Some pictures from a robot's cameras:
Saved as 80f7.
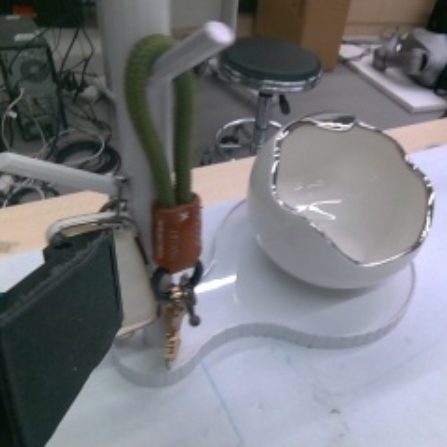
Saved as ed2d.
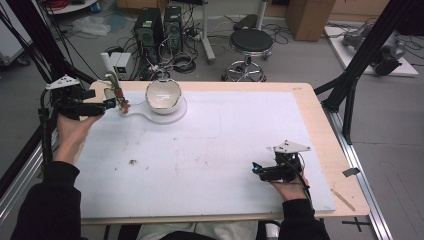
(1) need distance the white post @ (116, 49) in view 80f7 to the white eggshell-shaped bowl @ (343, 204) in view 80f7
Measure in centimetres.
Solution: About 24.1 cm
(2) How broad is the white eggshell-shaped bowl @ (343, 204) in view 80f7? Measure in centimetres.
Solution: About 13.1 cm
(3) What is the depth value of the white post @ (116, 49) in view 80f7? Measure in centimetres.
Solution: About 13.1 cm
